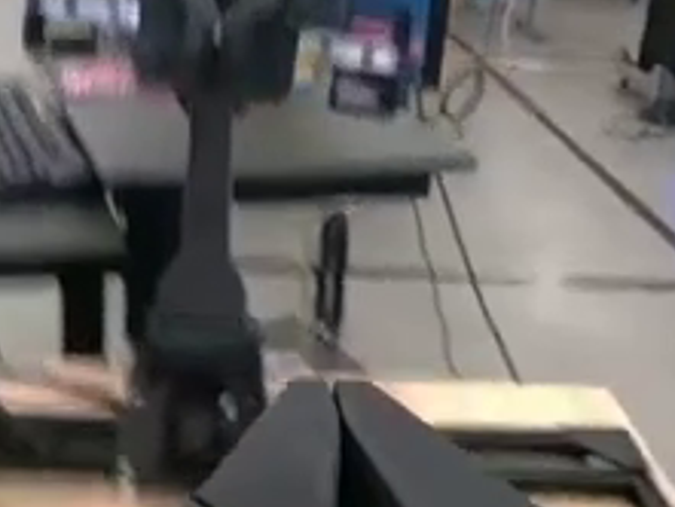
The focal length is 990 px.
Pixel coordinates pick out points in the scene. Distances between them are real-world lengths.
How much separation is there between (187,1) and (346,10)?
94 millimetres

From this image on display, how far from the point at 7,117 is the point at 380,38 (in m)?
0.97

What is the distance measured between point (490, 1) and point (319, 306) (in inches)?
187.68

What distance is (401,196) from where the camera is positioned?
1.24 m

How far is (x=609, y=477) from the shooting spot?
850 millimetres

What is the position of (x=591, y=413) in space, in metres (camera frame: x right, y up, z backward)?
(0.234, -0.150, -0.955)

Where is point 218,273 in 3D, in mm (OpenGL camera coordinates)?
(-94, -15, -765)

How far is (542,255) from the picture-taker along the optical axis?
3.68m

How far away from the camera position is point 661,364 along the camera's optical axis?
2997 mm

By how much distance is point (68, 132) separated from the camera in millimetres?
1275

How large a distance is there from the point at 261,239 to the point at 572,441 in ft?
8.33

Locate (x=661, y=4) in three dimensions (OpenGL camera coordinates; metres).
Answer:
(1.745, 1.358, -5.590)

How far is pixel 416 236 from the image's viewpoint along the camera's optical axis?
3.71 m

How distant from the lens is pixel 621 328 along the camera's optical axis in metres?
3.18

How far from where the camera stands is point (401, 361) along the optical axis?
281.8 cm

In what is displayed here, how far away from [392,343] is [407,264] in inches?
23.20

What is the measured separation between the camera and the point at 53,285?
46.38 inches

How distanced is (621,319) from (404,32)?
113.51 inches
